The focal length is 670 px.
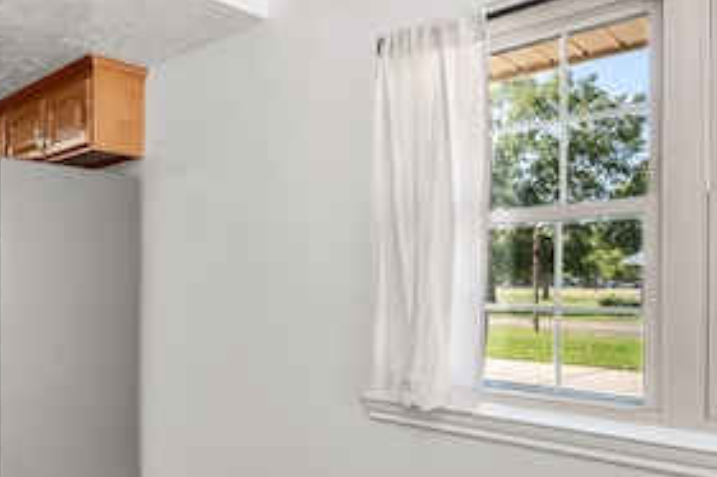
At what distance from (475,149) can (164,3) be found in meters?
1.42

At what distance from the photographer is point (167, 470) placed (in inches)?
130

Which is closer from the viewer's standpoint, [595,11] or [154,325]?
[595,11]

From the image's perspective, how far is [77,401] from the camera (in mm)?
3111

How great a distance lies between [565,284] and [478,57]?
0.80 m

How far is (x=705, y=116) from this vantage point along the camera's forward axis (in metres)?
2.18

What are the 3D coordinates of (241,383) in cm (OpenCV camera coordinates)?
(-56, 68, 302)

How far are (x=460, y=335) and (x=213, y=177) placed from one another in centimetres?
147

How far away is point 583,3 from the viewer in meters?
2.40

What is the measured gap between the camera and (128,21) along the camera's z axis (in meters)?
2.87

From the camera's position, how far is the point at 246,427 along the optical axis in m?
2.98

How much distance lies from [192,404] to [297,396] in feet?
2.33

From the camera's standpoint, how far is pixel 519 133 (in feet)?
8.31

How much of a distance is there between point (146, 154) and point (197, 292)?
2.84 ft

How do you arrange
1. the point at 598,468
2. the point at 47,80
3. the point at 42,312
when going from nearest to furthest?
the point at 598,468 < the point at 42,312 < the point at 47,80

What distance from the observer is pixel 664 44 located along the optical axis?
2256 mm

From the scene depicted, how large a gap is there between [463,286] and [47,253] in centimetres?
197

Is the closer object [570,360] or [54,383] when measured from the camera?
[570,360]

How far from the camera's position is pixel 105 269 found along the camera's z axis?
329 centimetres

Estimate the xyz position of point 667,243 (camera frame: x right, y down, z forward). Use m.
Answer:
(0.85, 0.03, 2.19)

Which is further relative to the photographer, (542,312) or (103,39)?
(103,39)

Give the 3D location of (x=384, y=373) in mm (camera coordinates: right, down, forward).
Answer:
(66, 496, 2475)

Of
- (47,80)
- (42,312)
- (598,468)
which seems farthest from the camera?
(47,80)
